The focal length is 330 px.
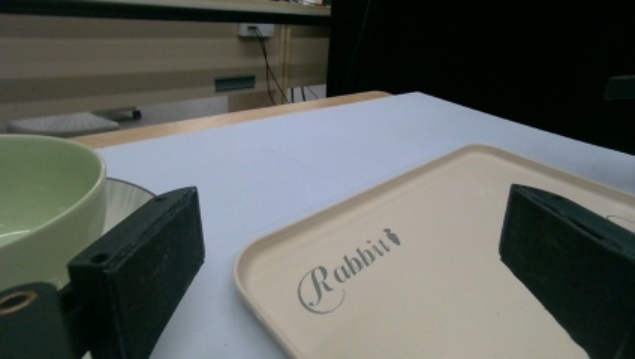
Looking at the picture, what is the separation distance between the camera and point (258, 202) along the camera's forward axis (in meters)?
0.280

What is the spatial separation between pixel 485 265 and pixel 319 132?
26.6cm

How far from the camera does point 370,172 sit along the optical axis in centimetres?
35.0

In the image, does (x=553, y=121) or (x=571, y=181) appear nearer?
(x=571, y=181)

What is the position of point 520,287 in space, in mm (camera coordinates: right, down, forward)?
(137, 73, 219)

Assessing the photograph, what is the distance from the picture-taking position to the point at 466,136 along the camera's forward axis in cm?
47.8

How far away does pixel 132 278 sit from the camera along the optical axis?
62 mm

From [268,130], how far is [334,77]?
0.952 meters

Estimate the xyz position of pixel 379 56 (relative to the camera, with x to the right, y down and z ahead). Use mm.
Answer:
(206, -413, 1082)

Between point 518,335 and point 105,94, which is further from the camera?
point 105,94

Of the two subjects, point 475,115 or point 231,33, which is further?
point 231,33

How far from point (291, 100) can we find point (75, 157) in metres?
1.584

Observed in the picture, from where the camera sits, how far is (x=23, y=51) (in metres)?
0.923

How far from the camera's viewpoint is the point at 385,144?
425 mm

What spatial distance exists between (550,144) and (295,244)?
457 millimetres

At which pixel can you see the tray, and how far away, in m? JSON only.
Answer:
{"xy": [448, 247], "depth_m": 0.250}

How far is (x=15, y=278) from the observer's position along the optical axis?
124 millimetres

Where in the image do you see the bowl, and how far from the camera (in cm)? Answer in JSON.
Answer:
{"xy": [38, 195], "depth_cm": 19.6}

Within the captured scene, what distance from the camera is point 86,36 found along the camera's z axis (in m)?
1.004
